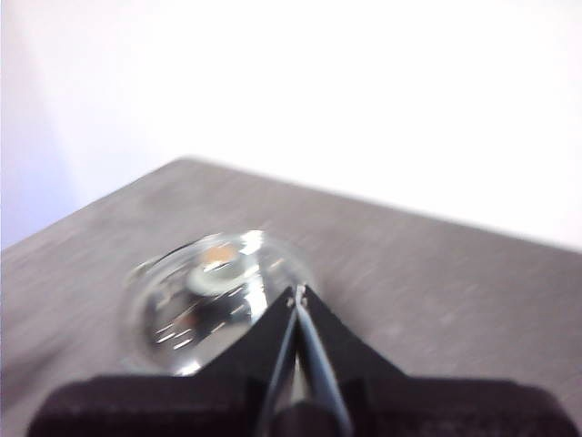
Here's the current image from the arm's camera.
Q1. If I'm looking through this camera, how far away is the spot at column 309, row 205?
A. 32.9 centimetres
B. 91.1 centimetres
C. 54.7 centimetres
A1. B.

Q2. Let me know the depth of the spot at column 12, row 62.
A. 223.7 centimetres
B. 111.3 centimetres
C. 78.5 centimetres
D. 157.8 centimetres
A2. B.

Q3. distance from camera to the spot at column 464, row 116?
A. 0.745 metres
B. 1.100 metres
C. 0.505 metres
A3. A.

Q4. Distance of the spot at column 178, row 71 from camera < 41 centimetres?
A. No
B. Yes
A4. A.

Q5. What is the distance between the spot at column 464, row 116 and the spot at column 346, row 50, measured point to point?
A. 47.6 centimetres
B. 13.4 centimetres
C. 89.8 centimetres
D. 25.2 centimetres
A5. D.

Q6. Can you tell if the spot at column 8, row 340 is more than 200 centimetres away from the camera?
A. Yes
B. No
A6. B.

